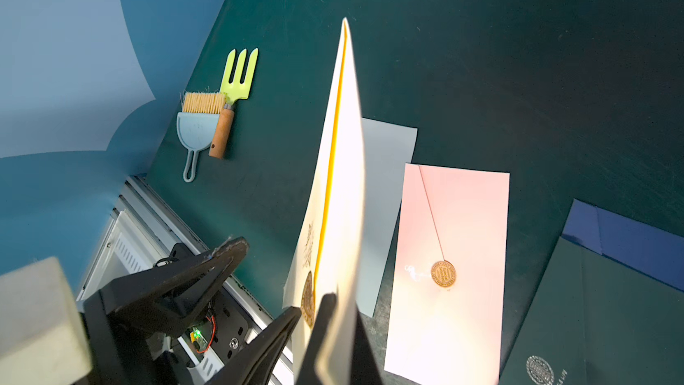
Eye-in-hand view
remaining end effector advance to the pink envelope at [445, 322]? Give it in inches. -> 5.2 in
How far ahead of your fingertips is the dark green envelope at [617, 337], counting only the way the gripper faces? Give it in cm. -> 8.9 cm
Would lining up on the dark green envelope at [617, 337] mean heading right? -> yes
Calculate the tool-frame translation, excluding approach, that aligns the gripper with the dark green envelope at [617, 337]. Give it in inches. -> right 9.9 in, down 6.1 in
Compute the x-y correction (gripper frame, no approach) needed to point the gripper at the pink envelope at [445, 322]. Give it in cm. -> right 12.4 cm, down 19.7 cm
